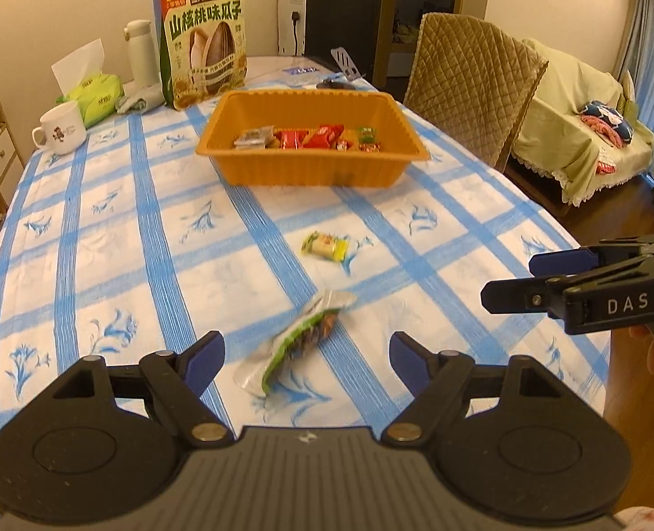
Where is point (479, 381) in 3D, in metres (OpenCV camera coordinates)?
(0.045, 0.034, 0.086)

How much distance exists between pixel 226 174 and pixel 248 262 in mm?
129

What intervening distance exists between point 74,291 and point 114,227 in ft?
0.32

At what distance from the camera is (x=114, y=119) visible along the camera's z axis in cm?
54.3

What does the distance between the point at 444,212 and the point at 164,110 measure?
55.7 cm

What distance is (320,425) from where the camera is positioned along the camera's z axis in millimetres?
227

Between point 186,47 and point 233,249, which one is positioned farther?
point 186,47

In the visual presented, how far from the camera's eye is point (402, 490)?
1.79 inches

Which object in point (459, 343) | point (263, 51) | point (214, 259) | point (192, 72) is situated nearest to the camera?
point (459, 343)

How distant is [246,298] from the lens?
0.29 m

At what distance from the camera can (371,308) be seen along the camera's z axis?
0.979 ft

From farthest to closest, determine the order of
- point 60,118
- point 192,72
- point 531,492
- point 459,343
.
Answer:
point 192,72 → point 60,118 → point 459,343 → point 531,492

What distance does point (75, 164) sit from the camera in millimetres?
431

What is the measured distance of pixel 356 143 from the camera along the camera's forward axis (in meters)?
0.49

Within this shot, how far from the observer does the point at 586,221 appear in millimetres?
1689

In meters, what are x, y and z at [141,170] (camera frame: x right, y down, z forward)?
(-0.270, -0.139, 0.419)

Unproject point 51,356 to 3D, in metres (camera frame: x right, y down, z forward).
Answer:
(-0.259, 0.090, 0.226)

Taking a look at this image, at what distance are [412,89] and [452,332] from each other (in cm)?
96.9

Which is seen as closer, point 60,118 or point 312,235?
point 312,235

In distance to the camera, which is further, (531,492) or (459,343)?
(459,343)

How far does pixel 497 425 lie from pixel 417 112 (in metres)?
1.12

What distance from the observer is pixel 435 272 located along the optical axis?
13.12 inches

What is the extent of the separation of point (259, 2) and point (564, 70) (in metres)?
2.13
